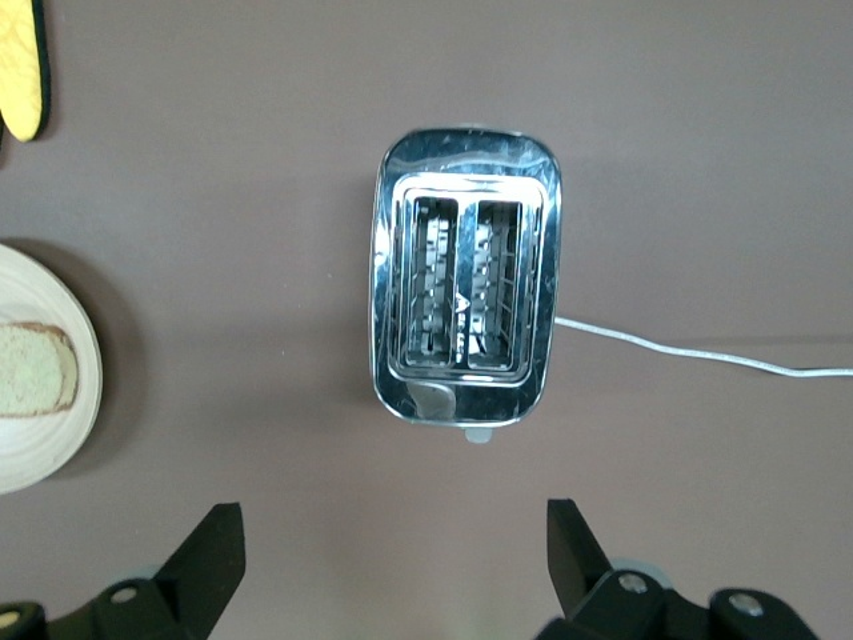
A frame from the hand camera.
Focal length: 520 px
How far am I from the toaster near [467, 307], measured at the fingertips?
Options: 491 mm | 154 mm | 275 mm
275 mm
